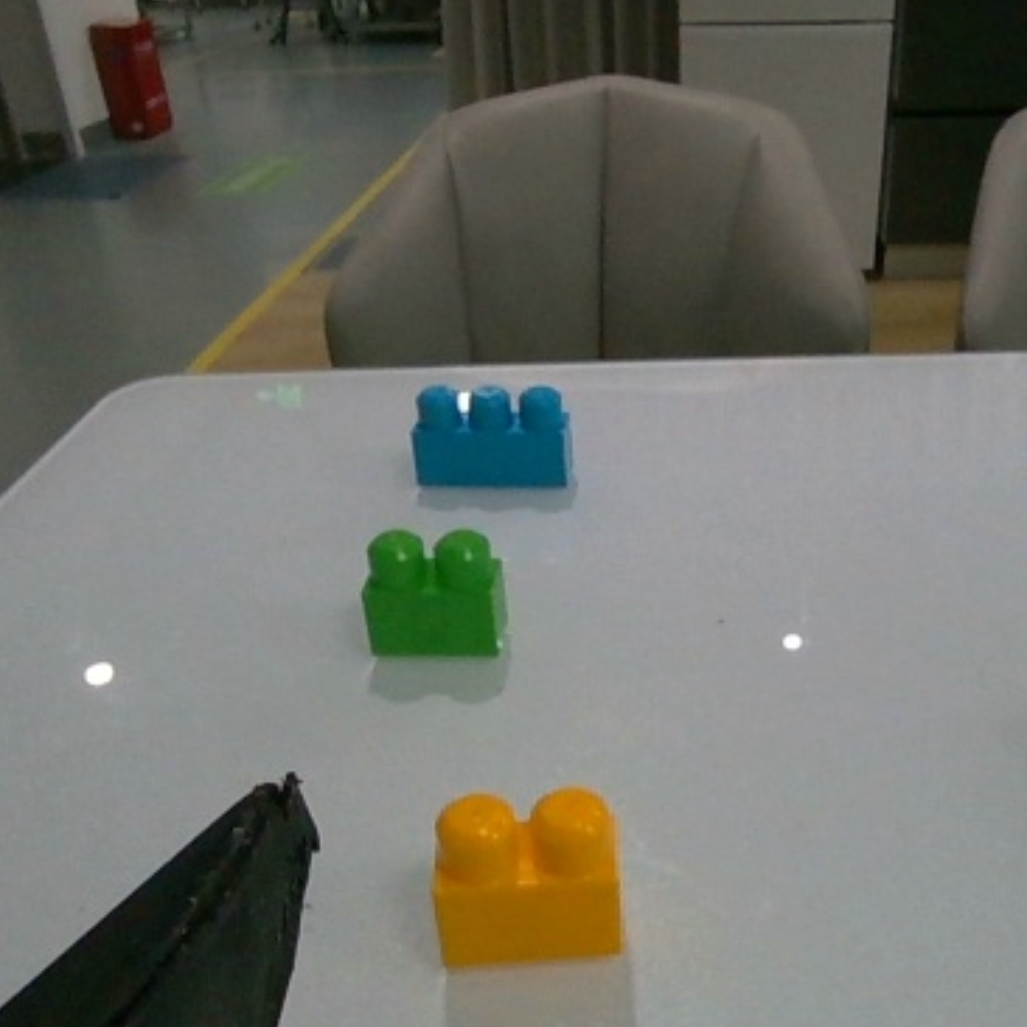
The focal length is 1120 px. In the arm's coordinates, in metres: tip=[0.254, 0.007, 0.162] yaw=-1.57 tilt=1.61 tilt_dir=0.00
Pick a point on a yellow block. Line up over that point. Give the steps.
Yellow block: at (528, 876)
Spot straight below the gripper: below the image
Gap right in the image ≈ -0.035 m
Gap up in the image ≈ 0.197 m
Image right, in the arm's axes = (cos(yaw), sin(yaw)) = (cos(-1.57), sin(-1.57)) = (0.001, -1.000)
Image up, in the arm's axes = (-sin(yaw), cos(yaw)) = (1.000, 0.001)
Move = gap right × image right + gap up × image up = -0.035 × (0.001, -1.000) + 0.197 × (1.000, 0.001) = (0.197, 0.035) m
Target = tip + move = (0.254, 0.007) + (0.197, 0.035) = (0.451, 0.042) m
Length of the move = √(0.197² + 0.035²) = 0.200 m
Lined up before the move (within 0.02 m)? 0.200 ≥ 0.02, so no
